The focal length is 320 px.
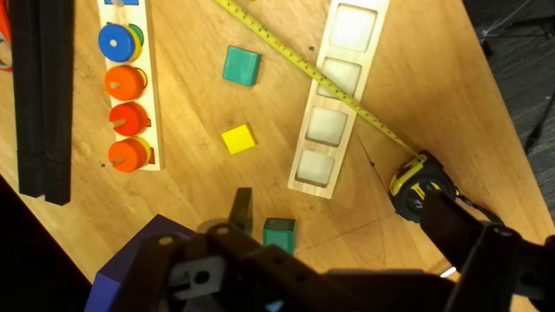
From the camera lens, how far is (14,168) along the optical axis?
1.418 ft

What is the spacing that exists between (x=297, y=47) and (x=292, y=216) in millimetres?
200

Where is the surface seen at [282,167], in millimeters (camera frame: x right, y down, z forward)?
(4, 12, 378)

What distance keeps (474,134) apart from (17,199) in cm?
60.7

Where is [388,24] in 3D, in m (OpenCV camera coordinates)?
(0.108, -0.132, 0.314)

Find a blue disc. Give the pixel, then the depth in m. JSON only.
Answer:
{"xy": [113, 50], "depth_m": 0.328}

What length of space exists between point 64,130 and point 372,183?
37.6 centimetres

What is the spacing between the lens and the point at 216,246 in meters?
0.109

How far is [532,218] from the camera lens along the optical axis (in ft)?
1.167

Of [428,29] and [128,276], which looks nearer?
[128,276]

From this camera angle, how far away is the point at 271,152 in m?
0.374

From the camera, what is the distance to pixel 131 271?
9.3 cm

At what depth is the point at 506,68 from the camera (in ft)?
3.380

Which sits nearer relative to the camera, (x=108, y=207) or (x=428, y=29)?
(x=428, y=29)

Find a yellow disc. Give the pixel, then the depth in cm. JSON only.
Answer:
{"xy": [138, 43], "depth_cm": 33.7}

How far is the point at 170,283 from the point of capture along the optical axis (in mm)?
99

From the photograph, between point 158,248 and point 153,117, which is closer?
point 158,248

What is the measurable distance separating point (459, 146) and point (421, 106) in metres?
0.061

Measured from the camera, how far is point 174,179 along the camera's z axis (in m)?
0.404
